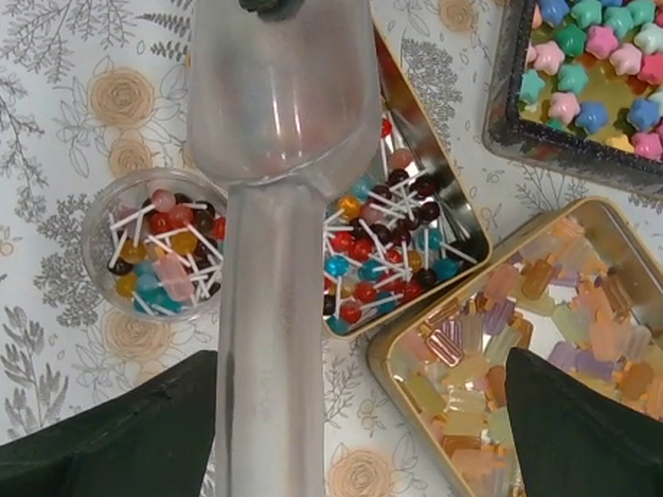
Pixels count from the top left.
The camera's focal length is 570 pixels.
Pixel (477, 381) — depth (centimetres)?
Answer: 36.5
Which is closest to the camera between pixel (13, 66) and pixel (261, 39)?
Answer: pixel (261, 39)
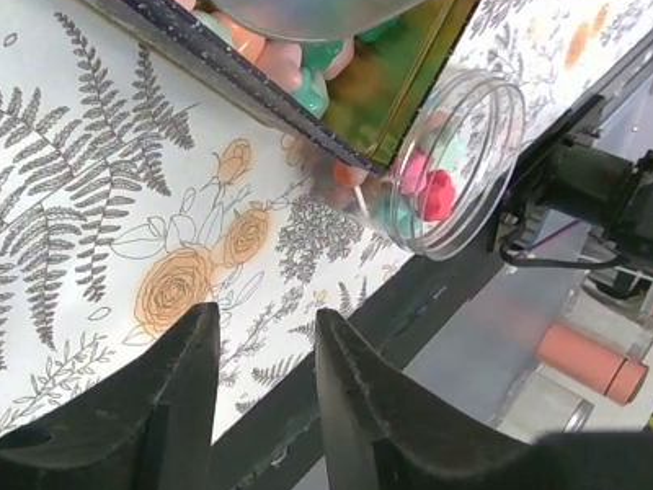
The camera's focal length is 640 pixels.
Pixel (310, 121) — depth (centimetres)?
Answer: 18.6
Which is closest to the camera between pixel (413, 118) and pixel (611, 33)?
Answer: pixel (413, 118)
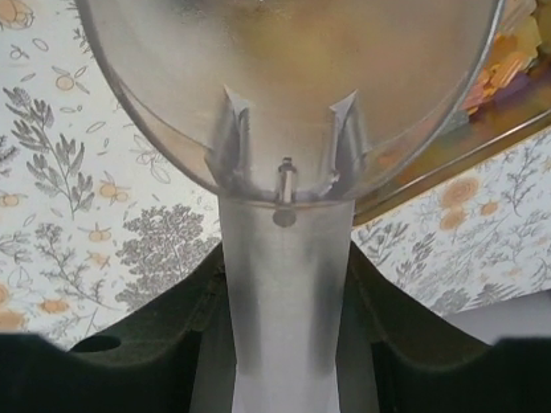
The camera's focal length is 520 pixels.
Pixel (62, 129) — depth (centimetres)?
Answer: 30.9
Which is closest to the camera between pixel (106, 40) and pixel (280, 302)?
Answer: pixel (106, 40)
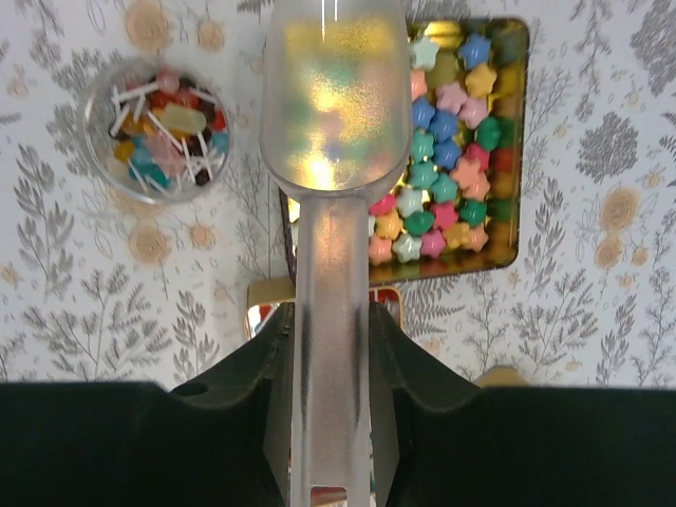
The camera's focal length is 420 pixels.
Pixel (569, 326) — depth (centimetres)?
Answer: 40.6
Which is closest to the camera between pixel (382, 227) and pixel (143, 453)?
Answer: pixel (143, 453)
